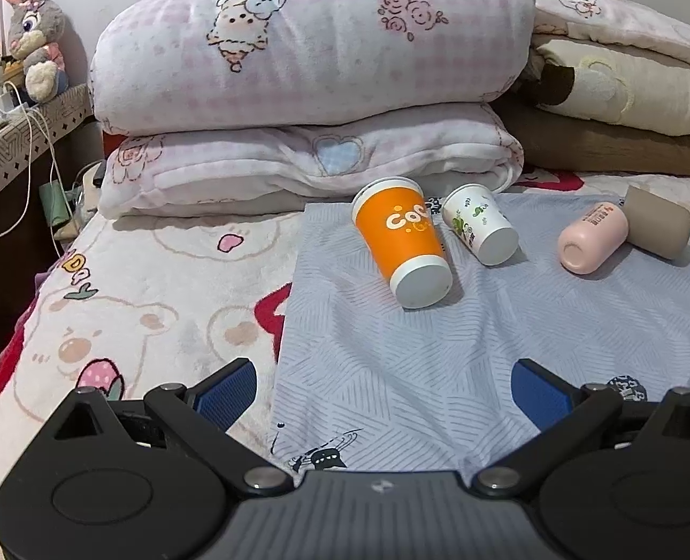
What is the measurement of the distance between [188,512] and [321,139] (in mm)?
536

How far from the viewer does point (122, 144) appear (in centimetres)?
51.1

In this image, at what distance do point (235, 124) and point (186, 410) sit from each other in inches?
18.99

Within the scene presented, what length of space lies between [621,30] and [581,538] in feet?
2.650

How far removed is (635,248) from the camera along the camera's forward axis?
43.7cm

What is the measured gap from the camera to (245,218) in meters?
0.563

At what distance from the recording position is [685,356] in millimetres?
294

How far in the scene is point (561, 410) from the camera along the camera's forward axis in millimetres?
98

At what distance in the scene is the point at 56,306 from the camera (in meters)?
0.427

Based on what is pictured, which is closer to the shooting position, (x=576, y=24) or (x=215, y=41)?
(x=215, y=41)

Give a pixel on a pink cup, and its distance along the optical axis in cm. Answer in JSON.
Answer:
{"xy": [591, 239], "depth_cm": 37.8}

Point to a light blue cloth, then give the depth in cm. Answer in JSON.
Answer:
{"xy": [418, 367], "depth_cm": 33.9}

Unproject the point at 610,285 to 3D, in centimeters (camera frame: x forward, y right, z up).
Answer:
(39.0, 30.5, -0.7)

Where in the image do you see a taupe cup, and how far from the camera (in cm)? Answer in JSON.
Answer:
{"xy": [658, 220], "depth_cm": 39.0}

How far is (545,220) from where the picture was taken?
1.635 feet

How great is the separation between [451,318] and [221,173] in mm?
342

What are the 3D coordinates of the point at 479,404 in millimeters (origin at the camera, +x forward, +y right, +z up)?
(297, 106, -101)

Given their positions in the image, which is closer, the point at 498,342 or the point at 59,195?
the point at 498,342

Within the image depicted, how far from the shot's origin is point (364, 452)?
28.0 cm

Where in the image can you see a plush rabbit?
(32, 62)

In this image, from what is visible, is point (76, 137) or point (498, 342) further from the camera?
point (76, 137)
